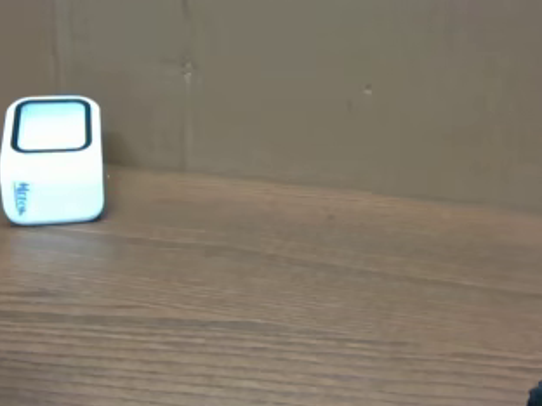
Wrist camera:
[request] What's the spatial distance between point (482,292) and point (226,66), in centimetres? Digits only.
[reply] 33.4
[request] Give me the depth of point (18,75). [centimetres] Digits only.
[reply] 63.3
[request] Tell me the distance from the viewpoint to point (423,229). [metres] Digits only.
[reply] 0.556
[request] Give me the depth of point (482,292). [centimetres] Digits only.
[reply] 46.3
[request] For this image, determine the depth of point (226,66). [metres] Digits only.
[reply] 0.593
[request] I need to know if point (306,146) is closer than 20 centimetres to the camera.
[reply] No
